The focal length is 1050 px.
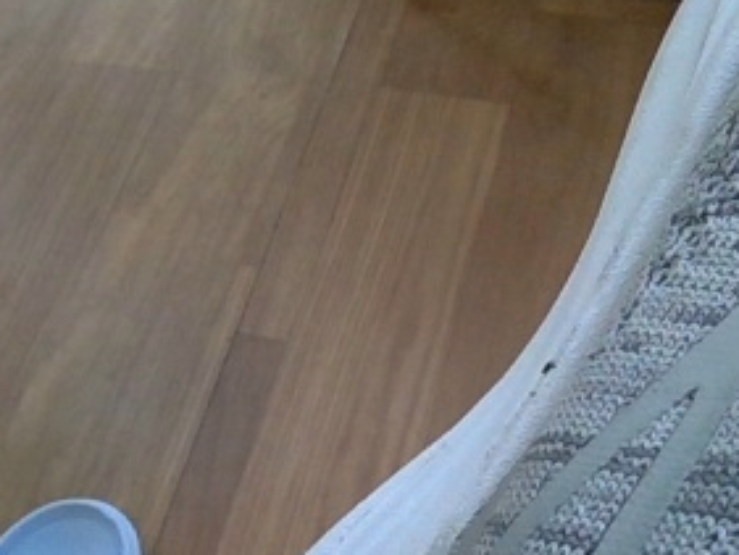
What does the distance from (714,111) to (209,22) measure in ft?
2.66

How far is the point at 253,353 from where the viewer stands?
68.0cm

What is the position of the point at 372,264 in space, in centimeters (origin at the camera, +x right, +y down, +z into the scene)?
(0.1, -0.8, 72.3)

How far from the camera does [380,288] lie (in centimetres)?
71.0

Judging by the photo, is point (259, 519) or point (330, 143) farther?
point (330, 143)

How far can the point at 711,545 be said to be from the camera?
0.235ft

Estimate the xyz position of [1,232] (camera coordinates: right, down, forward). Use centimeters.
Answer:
(-26.6, -3.2, 75.8)

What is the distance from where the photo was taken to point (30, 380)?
675 millimetres

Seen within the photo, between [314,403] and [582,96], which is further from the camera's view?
[582,96]

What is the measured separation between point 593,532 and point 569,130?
73.7 centimetres

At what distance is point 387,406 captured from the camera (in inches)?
25.59

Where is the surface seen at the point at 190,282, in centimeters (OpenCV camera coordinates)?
(-12.3, 0.4, 72.1)

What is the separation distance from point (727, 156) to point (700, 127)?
0.02 m

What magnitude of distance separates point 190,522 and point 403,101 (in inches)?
14.81

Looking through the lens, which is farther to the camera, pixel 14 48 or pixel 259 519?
pixel 14 48

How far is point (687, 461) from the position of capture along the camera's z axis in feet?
0.26

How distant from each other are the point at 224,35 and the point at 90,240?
234 mm

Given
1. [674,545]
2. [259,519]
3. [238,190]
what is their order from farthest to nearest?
[238,190], [259,519], [674,545]

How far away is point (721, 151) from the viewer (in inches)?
4.70

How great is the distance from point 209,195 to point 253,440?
0.21 metres

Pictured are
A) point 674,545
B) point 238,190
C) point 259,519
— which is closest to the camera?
point 674,545

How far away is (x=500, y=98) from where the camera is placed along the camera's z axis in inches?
32.27

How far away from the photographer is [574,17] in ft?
2.87
